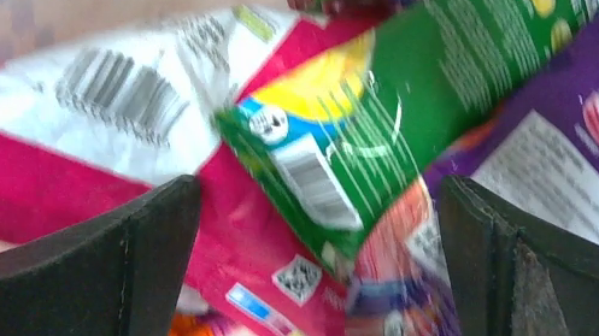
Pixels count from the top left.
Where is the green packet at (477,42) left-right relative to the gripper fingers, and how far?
Right by 5 centimetres

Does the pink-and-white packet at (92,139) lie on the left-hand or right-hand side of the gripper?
Left

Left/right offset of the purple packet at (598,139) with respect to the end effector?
Right by 9 centimetres

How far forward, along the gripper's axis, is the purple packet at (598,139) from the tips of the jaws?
1 centimetre

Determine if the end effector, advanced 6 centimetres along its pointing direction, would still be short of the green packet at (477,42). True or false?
False

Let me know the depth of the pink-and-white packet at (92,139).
13 centimetres

